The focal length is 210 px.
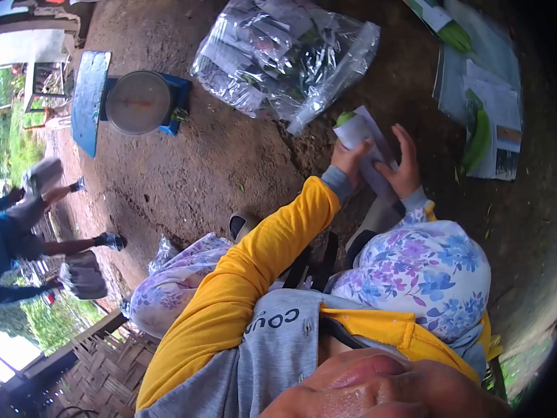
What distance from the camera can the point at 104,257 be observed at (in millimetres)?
1413

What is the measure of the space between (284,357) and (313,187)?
0.920 ft

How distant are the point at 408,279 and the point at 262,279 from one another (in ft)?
0.715

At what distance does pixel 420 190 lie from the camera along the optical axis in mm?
357

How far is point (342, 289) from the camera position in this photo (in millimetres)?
315

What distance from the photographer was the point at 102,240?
954mm

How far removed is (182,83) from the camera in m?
0.543

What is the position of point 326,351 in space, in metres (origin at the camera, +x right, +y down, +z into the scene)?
(0.054, 0.146, 0.182)

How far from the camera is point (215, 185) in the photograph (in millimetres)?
659

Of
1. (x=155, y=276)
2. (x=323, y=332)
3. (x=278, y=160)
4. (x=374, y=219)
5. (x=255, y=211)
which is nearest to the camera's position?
(x=323, y=332)

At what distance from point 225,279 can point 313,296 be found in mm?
124

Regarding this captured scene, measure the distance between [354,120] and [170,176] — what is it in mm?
635

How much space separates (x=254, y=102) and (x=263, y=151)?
0.179 metres

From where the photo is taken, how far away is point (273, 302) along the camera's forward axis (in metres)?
0.239

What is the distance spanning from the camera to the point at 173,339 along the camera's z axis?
0.564 ft

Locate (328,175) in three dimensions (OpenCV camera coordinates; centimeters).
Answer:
(9.0, -5.9, 37.2)

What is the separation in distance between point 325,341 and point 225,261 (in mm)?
196

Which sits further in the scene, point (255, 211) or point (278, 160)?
point (255, 211)

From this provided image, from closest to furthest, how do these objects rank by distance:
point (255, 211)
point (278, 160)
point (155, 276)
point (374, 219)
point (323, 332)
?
point (323, 332)
point (155, 276)
point (374, 219)
point (278, 160)
point (255, 211)

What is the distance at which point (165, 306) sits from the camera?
1.041ft

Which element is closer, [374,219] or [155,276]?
[155,276]

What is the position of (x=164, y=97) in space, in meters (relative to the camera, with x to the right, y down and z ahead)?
(-0.336, -0.339, 0.513)

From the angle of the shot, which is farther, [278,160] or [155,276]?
[278,160]
